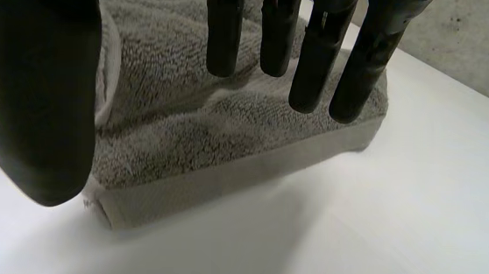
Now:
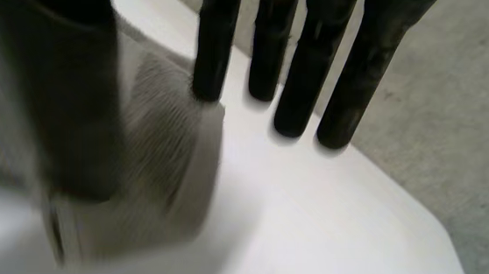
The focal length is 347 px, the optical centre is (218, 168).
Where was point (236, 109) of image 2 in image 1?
[429, 113]
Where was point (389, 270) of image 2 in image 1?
out of view
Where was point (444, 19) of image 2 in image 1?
out of view
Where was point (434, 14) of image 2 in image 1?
out of view
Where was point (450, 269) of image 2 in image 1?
out of view
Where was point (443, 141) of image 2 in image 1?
out of view
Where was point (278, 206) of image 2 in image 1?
out of view
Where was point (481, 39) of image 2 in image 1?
out of view
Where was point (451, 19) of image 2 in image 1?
out of view
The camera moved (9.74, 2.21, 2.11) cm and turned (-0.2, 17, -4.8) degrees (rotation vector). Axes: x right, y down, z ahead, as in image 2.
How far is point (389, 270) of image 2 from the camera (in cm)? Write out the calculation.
Match in image 1: out of view, so can't triangulate
Depth by eye ≈ 34.8 cm
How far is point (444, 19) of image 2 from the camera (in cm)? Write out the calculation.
Match in image 1: out of view, so can't triangulate
Depth by eye ≈ 52.9 cm
